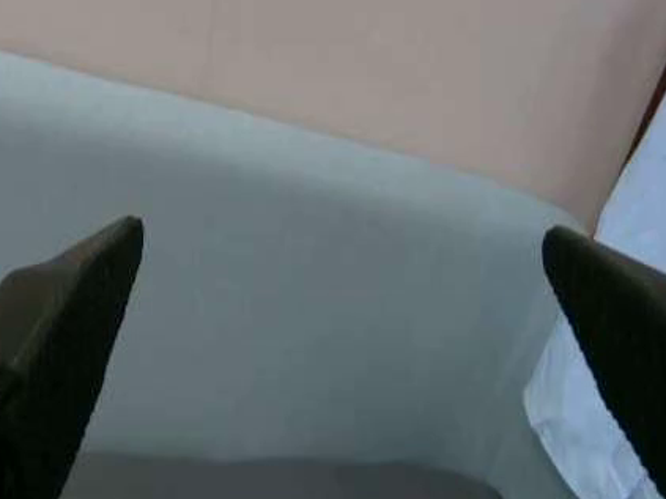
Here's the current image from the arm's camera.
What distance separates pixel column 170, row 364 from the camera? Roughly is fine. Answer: Approximately 71 cm
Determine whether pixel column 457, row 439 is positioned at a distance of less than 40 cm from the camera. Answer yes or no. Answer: No
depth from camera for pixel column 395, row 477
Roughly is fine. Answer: Approximately 85 cm
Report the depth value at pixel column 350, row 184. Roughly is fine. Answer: Approximately 74 cm
